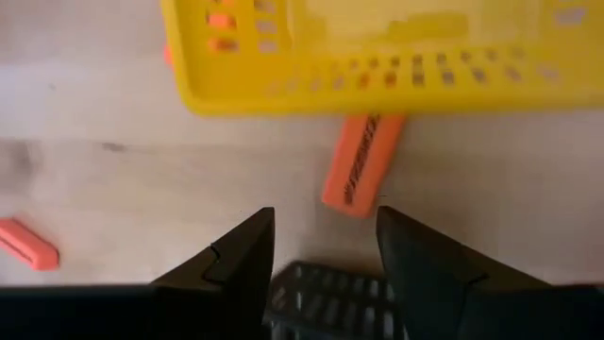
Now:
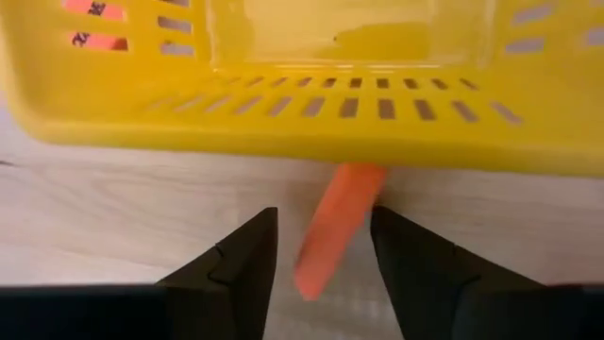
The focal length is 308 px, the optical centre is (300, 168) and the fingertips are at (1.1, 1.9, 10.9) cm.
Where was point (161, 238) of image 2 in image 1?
[249, 201]
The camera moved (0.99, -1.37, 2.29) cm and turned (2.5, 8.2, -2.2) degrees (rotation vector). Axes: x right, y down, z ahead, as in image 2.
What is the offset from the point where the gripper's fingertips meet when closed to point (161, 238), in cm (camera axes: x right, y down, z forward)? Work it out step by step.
Same point in image 1: (249, 201)
Lens distortion: small
Without the rotation = (249, 201) rotated by (-2.5, -8.2, 2.2) degrees = (200, 213)
Shift in x = 200 - 161 = 39 px
Pixels from centre = 200 - 300 = -100 px
Depth = (focal length · move right - pixels from centre · move ahead) / shift = (308 · 0.99 - (-100) · 2.29) / 39 = (304.92 - (-229)) / 39 = 533.92 / 39 = 13.7 cm
Right of the camera = (x - centre x) · depth / focal length = (161 - 300) · 13.7 / 308 = -6.2 cm
Down from the camera = (y - centre y) · depth / focal length = (238 - 168) · 13.7 / 308 = 3.1 cm
From the fingertips = (right, down, depth) - fingertips = (-6.2, 3.1, 13.7) - (1.1, 1.9, 10.9) = (-7.3, 1.2, 2.8) cm
Between the fingers? no
